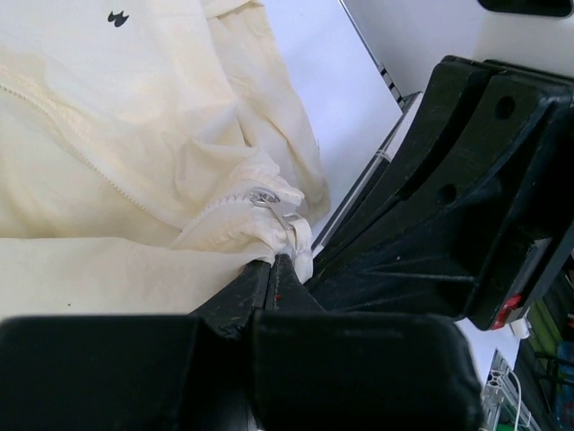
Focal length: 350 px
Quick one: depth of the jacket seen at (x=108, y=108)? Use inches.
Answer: 11.6
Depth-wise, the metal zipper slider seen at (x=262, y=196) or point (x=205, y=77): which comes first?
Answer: metal zipper slider seen at (x=262, y=196)
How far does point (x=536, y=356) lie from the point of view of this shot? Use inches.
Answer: 112.1
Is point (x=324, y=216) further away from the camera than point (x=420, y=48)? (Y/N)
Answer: N.
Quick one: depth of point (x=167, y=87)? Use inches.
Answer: 13.0
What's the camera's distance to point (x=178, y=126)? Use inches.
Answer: 12.8
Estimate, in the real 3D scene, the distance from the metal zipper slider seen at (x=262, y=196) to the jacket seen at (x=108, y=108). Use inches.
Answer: 8.2
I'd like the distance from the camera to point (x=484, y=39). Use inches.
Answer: 5.5
